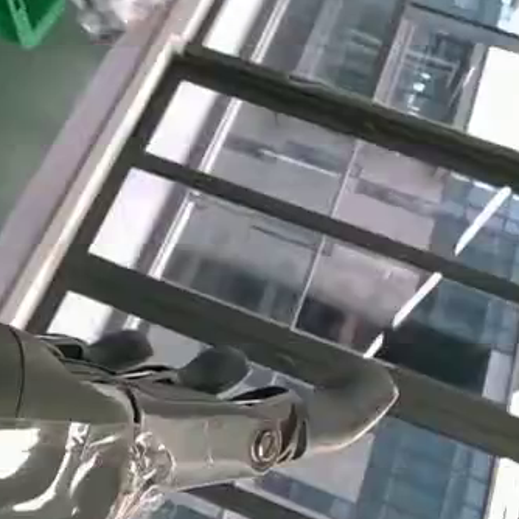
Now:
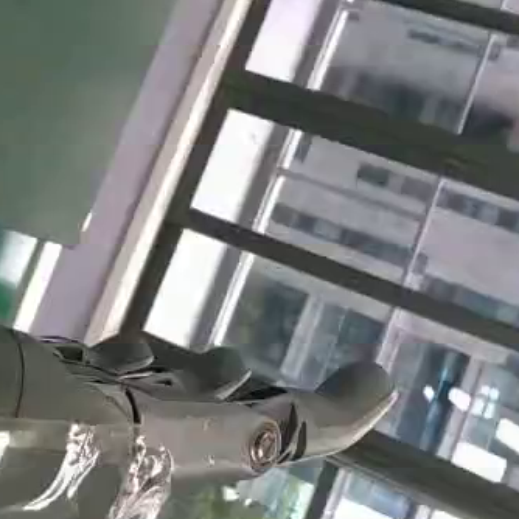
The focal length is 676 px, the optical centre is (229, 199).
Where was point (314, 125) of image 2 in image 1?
[153, 313]
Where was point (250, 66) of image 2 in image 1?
[94, 249]
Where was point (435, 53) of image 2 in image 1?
[275, 243]
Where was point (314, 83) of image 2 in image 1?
[157, 268]
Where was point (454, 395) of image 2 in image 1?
out of view
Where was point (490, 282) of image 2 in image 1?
[324, 475]
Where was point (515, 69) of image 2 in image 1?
[346, 264]
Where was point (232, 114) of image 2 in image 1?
[70, 296]
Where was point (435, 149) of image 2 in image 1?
[269, 344]
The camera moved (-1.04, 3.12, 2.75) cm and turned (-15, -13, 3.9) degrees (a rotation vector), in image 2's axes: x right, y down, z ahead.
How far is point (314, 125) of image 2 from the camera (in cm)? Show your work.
Same point in image 1: (153, 313)
Lens distortion: small
Corrected for the turn = (153, 313) rotated by (15, 13, -3.9) degrees = (310, 134)
Disparity in y = 134 - 125 = 9 px, too small to triangulate
Estimated depth ≈ 284.6 cm
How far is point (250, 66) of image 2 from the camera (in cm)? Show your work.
Same point in image 1: (94, 249)
Lens distortion: small
Corrected for the turn = (94, 249) rotated by (15, 13, -3.9) degrees = (247, 74)
Disparity in y = 74 - 66 = 8 px, too small to triangulate
Estimated depth ≈ 295.1 cm
